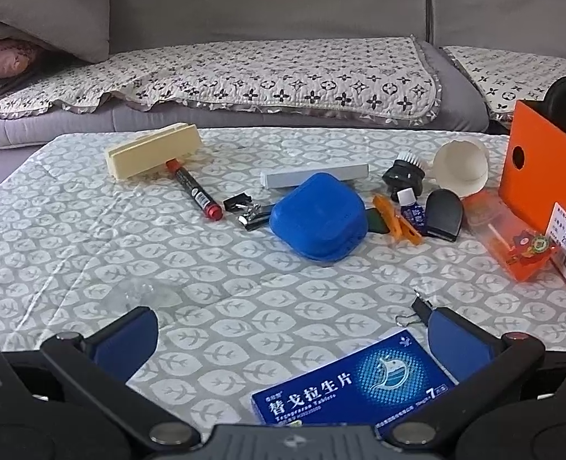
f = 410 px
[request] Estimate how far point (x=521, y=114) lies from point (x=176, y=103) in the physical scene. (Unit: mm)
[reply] ~684 millimeters.
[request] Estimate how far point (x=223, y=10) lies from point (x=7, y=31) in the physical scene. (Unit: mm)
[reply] ~758 millimeters.
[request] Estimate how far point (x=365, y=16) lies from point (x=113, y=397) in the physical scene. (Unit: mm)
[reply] ~1486 millimeters.
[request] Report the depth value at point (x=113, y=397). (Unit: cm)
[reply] ~6.9 centimeters.
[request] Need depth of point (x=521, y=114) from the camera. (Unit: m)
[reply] ~0.310 meters.
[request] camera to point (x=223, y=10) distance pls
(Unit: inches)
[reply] ~51.9 inches.
